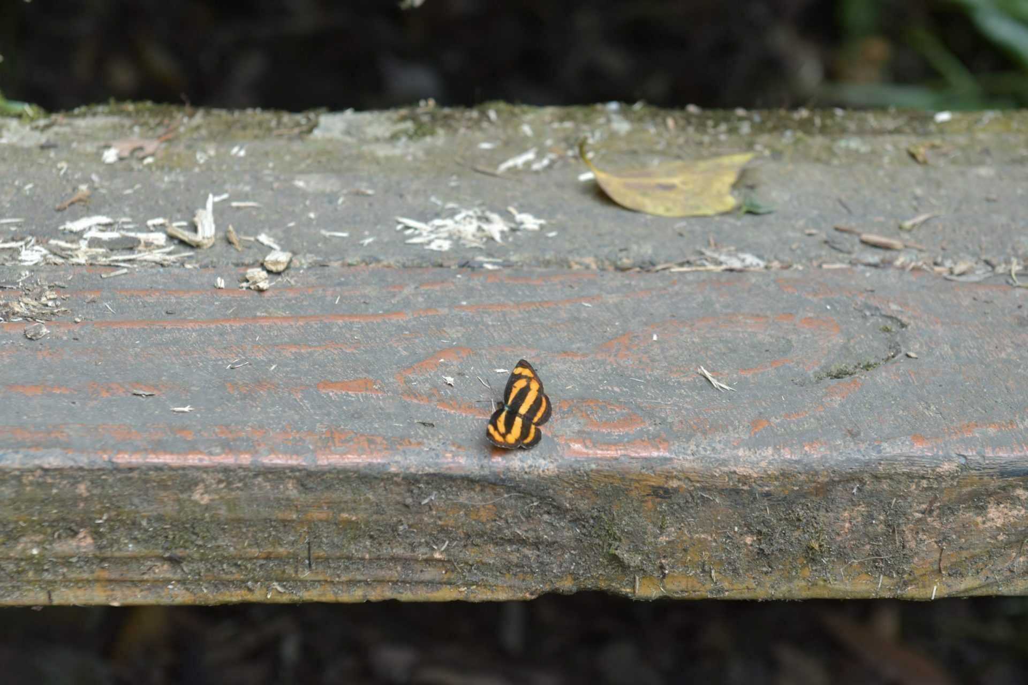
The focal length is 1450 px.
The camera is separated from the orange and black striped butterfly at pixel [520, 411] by 534 mm.
